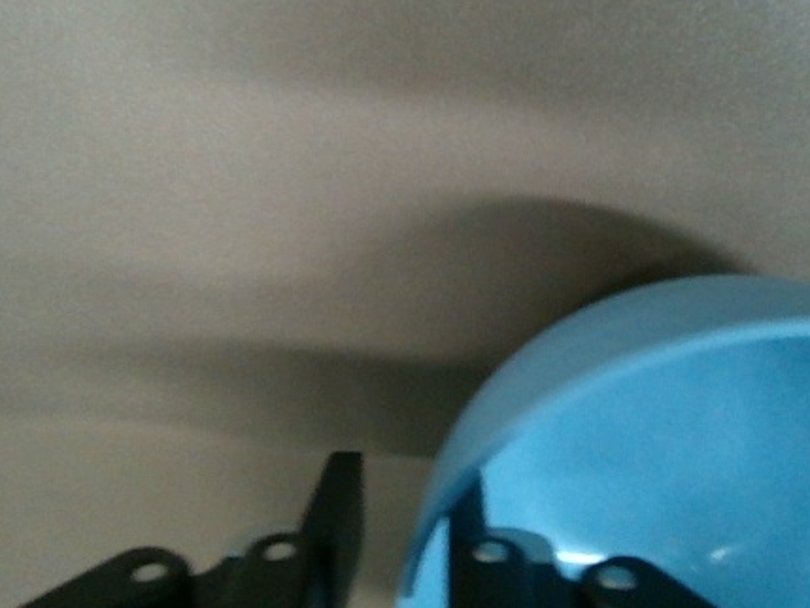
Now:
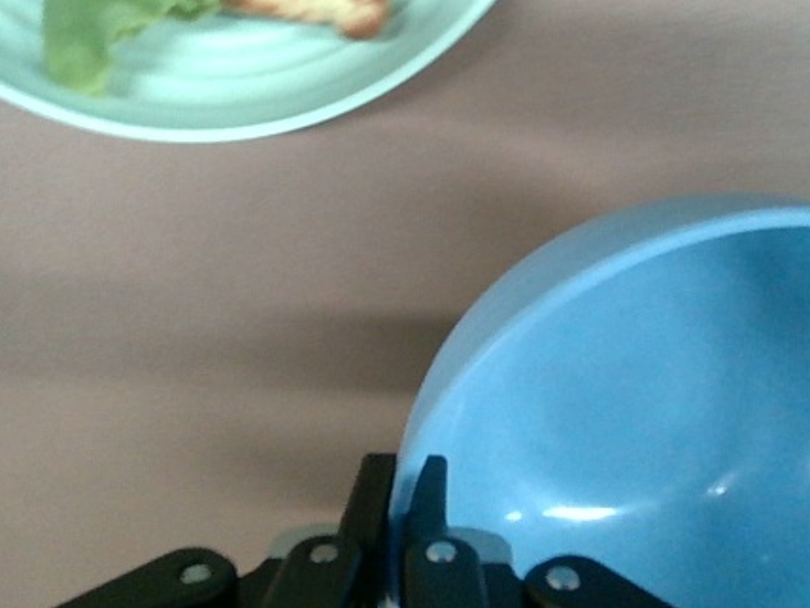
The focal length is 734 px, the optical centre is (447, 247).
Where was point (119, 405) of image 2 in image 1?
[221, 256]
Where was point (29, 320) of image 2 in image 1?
[100, 115]
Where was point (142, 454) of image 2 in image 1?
[245, 329]
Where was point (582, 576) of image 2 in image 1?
on the gripper
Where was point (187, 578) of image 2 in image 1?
on the gripper
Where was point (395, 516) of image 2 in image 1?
on the gripper
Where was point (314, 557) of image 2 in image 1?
on the gripper
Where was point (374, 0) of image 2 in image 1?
out of view
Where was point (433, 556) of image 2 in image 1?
on the gripper
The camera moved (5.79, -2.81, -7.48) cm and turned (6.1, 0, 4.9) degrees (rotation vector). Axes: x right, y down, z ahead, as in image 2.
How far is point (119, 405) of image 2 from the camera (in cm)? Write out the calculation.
Match in image 1: (221, 256)
Lens distortion: small
With the camera's turn undone = (221, 256) rotated by (-6.1, 0, -4.9) degrees = (224, 354)
Parallax in x = 224 − 119 = 105 px
Pixels from centre = 224 − 447 = -223 px
Depth = (focal length × move right − pixels from centre × move ahead) / parallax = (734 × 5.79 − (-223) × (-7.48)) / 105 = (4249.86 − 1668.04) / 105 = 2581.82 / 105 = 24.6 cm
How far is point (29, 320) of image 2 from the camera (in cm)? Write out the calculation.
Match in image 1: (100, 115)
Lens distortion: small
With the camera's turn undone = (100, 115) rotated by (-6.1, 0, -4.9) degrees = (97, 224)
Parallax in y = 224 − 320 = -96 px
Pixels from centre = 224 − 247 = -23 px
Depth = (focal length × move down − pixels from centre × move ahead) / parallax = (734 × (-2.81) − (-23) × (-7.48)) / (-96) = (-2062.54 − 172.04) / (-96) = -2234.58 / (-96) = 23.3 cm
